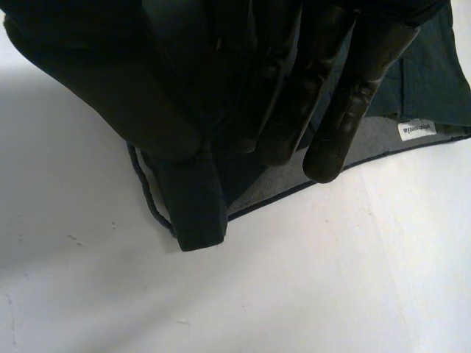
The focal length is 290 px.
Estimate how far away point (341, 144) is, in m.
0.116
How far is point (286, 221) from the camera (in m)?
0.182
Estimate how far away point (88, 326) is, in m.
0.119
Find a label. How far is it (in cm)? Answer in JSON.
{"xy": [417, 130], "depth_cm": 28.7}
